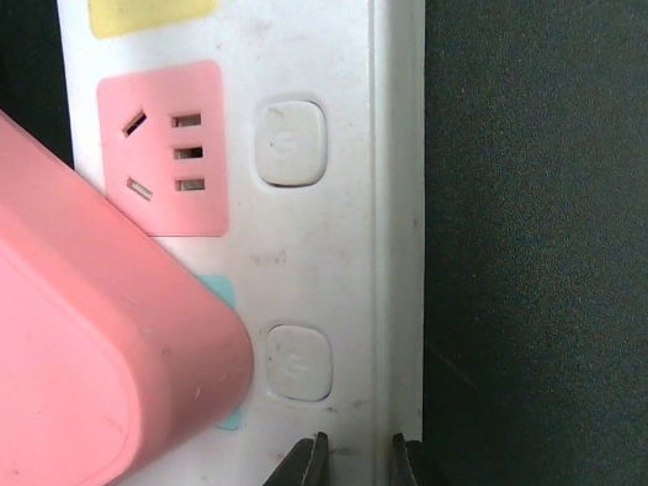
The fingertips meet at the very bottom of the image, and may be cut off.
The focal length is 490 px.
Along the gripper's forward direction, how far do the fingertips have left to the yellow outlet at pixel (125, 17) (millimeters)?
36
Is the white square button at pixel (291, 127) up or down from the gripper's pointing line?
up
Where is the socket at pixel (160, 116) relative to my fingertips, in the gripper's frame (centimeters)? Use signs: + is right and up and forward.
(-4.0, 6.3, 2.9)
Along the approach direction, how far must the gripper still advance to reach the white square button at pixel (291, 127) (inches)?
0.7
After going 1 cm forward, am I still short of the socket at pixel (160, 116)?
Yes.
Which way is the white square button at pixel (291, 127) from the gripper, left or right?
left
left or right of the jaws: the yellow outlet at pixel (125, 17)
left
